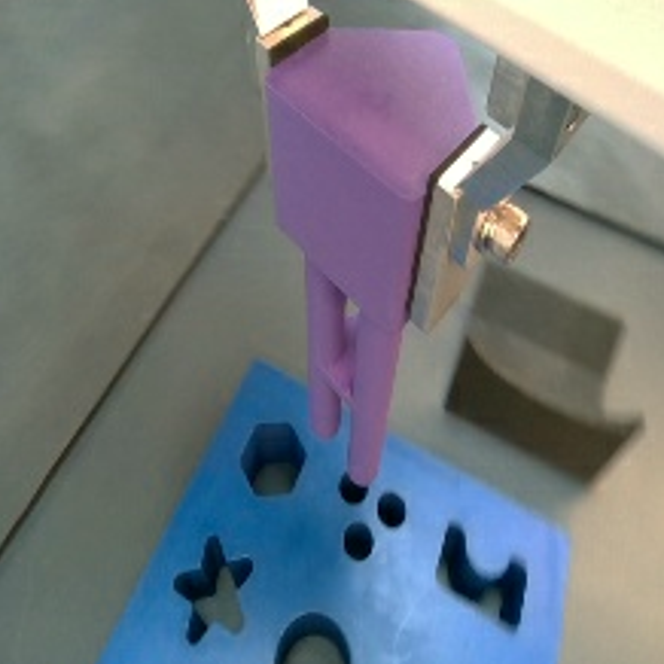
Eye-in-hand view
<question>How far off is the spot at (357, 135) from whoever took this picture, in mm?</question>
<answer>130</answer>
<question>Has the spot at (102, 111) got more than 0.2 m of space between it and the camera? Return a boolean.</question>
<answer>True</answer>
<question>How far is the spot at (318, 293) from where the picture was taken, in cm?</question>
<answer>18.3</answer>
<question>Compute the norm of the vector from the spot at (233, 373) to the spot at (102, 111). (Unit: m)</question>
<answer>0.194</answer>
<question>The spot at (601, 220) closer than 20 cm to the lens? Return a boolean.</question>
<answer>False</answer>
